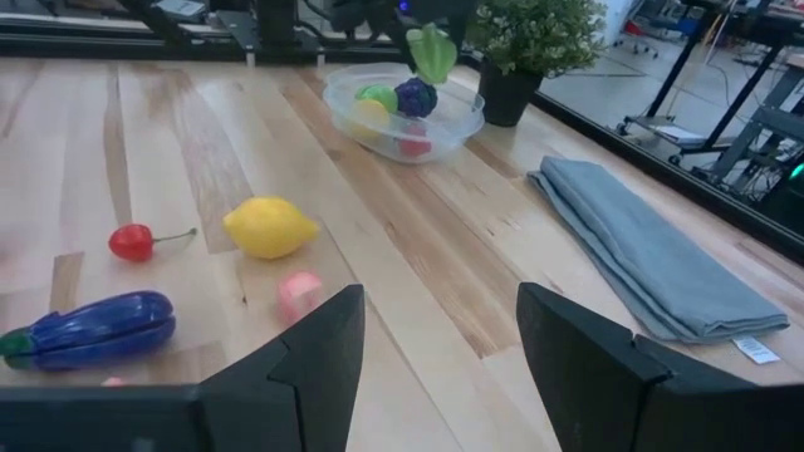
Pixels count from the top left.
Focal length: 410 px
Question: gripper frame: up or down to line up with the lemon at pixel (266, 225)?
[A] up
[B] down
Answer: B

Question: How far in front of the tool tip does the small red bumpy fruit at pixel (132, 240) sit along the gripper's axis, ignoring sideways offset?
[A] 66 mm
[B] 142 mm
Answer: B

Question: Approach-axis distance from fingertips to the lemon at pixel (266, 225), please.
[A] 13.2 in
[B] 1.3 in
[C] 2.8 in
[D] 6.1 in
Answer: D

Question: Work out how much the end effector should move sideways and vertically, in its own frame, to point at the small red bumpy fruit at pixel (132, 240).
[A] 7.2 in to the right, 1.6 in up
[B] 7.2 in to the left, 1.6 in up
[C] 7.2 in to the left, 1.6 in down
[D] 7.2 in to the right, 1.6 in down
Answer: C

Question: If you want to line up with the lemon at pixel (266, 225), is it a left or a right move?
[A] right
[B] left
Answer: B

